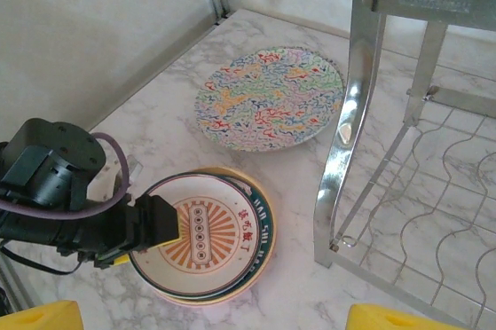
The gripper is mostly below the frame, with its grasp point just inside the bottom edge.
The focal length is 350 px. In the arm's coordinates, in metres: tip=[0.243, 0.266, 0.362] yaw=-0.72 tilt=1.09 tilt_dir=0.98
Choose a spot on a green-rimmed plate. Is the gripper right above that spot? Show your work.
Green-rimmed plate: pixel (265, 236)
Going straight down, the gripper lands: below the image
Offset right in the image ~ -0.011 m
Offset up in the image ~ 0.191 m
Image right, in the arm's axes = (cos(yaw), sin(yaw)) = (cos(-0.72), sin(-0.72)) = (0.752, -0.659)
Image up, in the arm's axes = (-sin(yaw), cos(yaw)) = (0.659, 0.752)
Move = offset right * image right + offset up * image up = -0.011 * (0.752, -0.659) + 0.191 * (0.659, 0.752) = (0.118, 0.151) m
New position = tip + move = (0.243, 0.266) + (0.118, 0.151) = (0.361, 0.417) m
Distance to move = sqrt(0.118**2 + 0.151**2) = 0.192 m
Lined up (within 0.02 m)? 0.192 >= 0.02, so no
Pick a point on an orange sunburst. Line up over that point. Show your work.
Orange sunburst: pixel (213, 228)
Going straight down, the gripper lands: below the image
Offset right in the image ~ -0.081 m
Offset up in the image ~ 0.215 m
Image right, in the arm's axes = (cos(yaw), sin(yaw)) = (cos(-0.72), sin(-0.72)) = (0.752, -0.659)
Image up, in the arm's axes = (-sin(yaw), cos(yaw)) = (0.659, 0.752)
Move = offset right * image right + offset up * image up = -0.081 * (0.752, -0.659) + 0.215 * (0.659, 0.752) = (0.081, 0.215) m
New position = tip + move = (0.243, 0.266) + (0.081, 0.215) = (0.324, 0.481) m
Distance to move = sqrt(0.081**2 + 0.215**2) = 0.230 m
Lined up already (within 0.02 m)? 0.230 >= 0.02, so no
